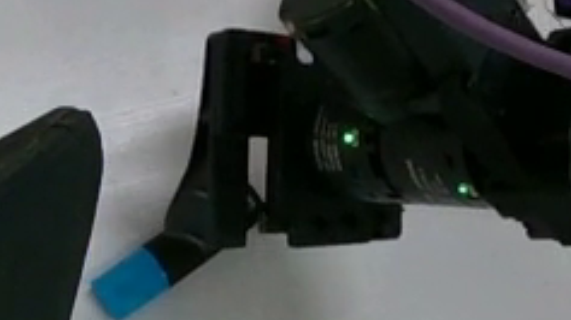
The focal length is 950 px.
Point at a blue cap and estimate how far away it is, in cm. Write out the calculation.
Pixel: (138, 275)
Opposite edges: (102, 303), (160, 265)
Size in the image = √((160 - 102)² + (303 - 265)²) = 69 px
Actual size ≈ 3.4 cm
Distance = focal length · actual size / size in the image = 950 · 3.4 / 69 = 46.8 cm
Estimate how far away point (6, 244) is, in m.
0.11
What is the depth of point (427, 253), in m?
0.58
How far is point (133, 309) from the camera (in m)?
0.48
